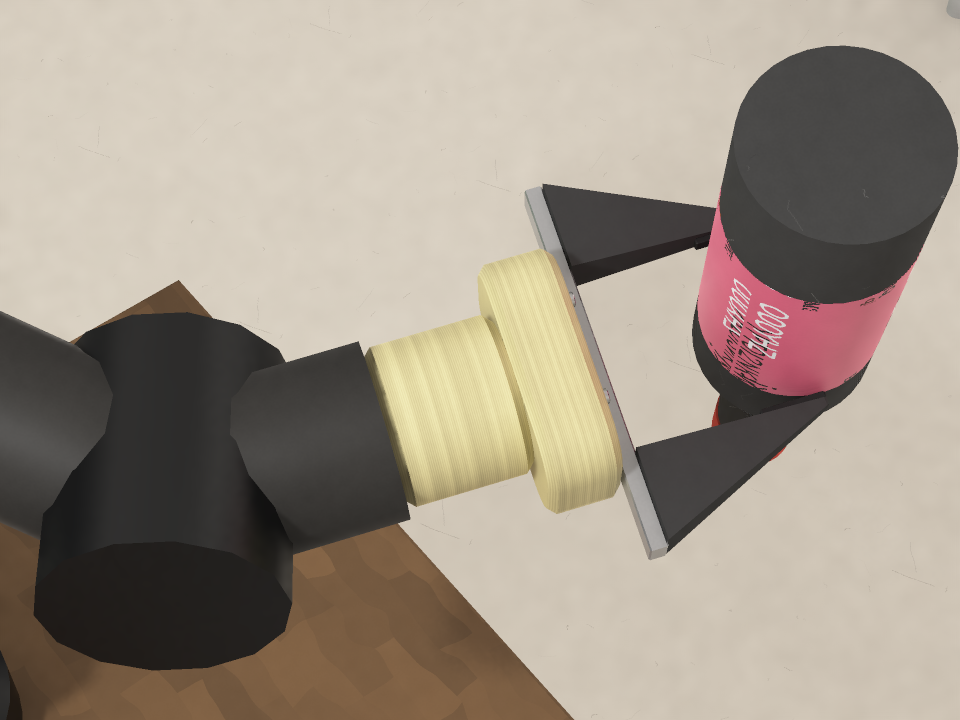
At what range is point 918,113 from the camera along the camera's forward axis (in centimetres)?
52.1

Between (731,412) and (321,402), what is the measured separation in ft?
0.57

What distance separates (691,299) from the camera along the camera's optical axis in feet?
6.97

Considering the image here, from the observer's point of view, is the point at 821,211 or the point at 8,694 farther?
the point at 8,694

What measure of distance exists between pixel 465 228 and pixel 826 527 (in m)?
0.54

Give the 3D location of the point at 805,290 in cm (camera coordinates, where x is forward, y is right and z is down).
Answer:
(53.9, 9.1, -1.9)

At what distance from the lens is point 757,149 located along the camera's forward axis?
20.41 inches

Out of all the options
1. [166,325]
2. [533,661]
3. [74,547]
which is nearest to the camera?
[74,547]

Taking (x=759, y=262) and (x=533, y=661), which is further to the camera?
(x=533, y=661)

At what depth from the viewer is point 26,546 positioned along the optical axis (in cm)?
89.8

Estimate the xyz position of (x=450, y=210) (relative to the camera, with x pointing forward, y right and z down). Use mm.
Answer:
(2205, -34, -171)

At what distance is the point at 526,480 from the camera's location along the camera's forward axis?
6.502 ft

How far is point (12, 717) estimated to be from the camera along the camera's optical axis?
0.82 metres

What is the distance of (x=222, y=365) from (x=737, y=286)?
16.0 centimetres

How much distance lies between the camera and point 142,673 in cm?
85.8

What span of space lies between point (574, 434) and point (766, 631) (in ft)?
4.38

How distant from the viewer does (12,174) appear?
224.2 centimetres
